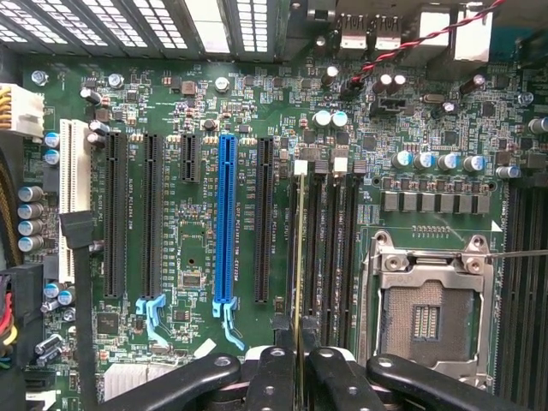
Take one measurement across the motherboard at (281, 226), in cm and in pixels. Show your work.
Real span ≈ 26.4 cm
Edges: (41, 227), (505, 226)
Span in pixels = √((505 - 41)² + (227 - 226)²) = 464 px
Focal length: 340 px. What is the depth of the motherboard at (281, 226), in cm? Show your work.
Depth = focal length × real span / span in pixels = 340 × 26.4 / 464 = 19.3 cm
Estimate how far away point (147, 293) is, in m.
0.184
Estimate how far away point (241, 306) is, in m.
0.192
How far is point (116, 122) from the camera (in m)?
0.186
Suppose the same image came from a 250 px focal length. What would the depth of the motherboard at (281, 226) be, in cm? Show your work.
Depth = focal length × real span / span in pixels = 250 × 26.4 / 464 = 14.2 cm
